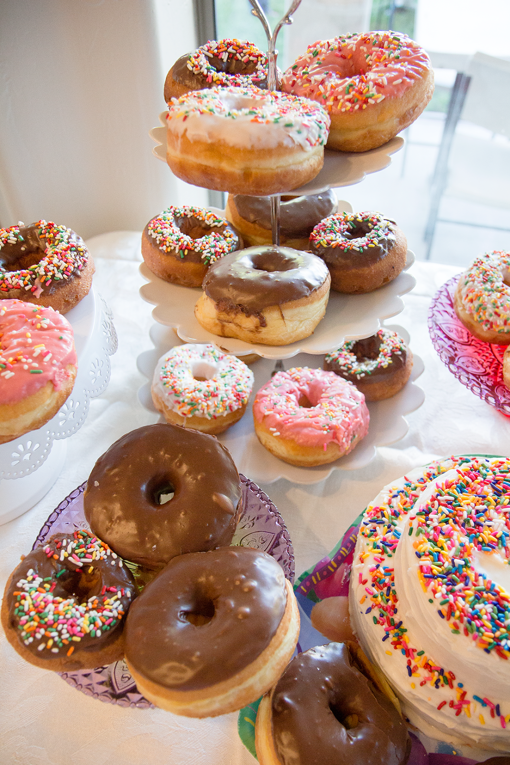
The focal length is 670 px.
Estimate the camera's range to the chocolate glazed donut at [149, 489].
40.5 centimetres.
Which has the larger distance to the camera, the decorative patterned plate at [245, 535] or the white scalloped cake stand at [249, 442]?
The white scalloped cake stand, I'd say.
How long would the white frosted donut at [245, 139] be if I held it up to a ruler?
Looks like 9.6 centimetres.
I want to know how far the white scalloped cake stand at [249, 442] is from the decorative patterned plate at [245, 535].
About 13.7 centimetres, straight-line.
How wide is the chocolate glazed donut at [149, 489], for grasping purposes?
It measures about 9.3 centimetres.
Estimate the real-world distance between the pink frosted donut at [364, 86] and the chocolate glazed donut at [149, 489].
29.2 centimetres
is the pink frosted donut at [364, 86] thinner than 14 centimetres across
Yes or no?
yes
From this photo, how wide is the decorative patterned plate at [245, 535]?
Just about 17.9 centimetres.
